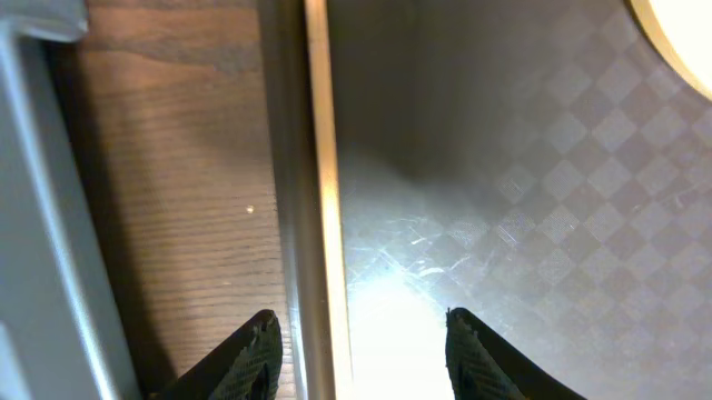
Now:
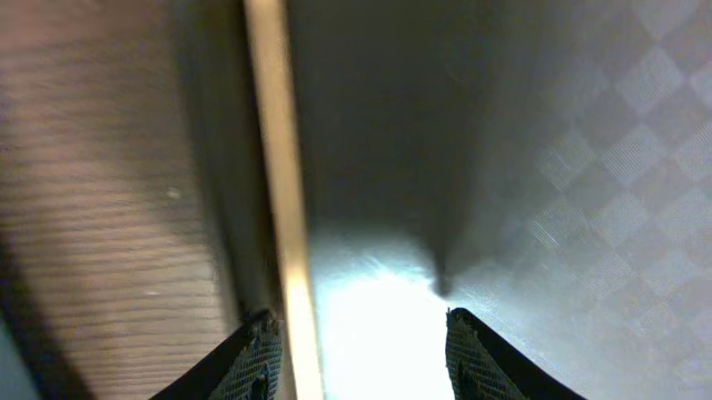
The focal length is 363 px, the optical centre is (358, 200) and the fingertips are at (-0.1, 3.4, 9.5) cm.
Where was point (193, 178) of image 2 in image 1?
[264, 198]
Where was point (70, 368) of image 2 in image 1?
[159, 345]
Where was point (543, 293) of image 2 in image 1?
[510, 280]
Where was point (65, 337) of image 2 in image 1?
[159, 319]
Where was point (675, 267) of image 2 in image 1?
[604, 259]
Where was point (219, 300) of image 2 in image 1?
[278, 289]
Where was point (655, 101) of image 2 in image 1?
[571, 145]
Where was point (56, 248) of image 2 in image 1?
[162, 249]
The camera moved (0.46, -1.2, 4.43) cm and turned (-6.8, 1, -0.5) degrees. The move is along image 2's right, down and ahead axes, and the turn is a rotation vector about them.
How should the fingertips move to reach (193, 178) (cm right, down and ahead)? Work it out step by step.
Same point in image 1: (264, 198)
Lens distortion: small
Without the rotation = (264, 198) rotated by (6.8, -1, 0.5) degrees = (257, 154)
Shift in x = 257 - 193 = 64 px
Pixels from centre = 257 - 358 = -101 px
Depth = (focal length × move right - pixels from centre × move ahead) / shift = (363 × 0.46 - (-101) × 4.43) / 64 = (166.98 - (-447.43)) / 64 = 614.41 / 64 = 9.6 cm
Right of the camera = (x - centre x) × depth / focal length = (193 - 358) × 9.6 / 363 = -4.4 cm
Down from the camera = (y - centre y) × depth / focal length = (178 - 200) × 9.6 / 363 = -0.6 cm
Offset = (right, down, depth) - fingertips = (-4.4, -0.6, 9.6) - (-0.1, 3.4, 9.5) = (-4.3, -4.0, 0.1) cm
Would closing now pinch that exact spot? no
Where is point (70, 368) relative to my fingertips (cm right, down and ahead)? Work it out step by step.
Same point in image 1: (159, 345)
Lens distortion: small
Without the rotation = (159, 345) rotated by (6.8, -1, 0.5) degrees = (158, 297)
Shift in x = 158 - 70 = 88 px
Pixels from centre = 158 - 358 = -200 px
Depth = (focal length × move right - pixels from centre × move ahead) / shift = (363 × 0.46 - (-200) × 4.43) / 88 = (166.98 - (-886)) / 88 = 1052.98 / 88 = 12.0 cm
Right of the camera ≈ -9.7 cm
Down from the camera ≈ 5.6 cm
Offset = (right, down, depth) - fingertips = (-9.7, 5.6, 12.0) - (-0.1, 3.4, 9.5) = (-9.6, 2.2, 2.5) cm
Would closing now pinch that exact spot? no
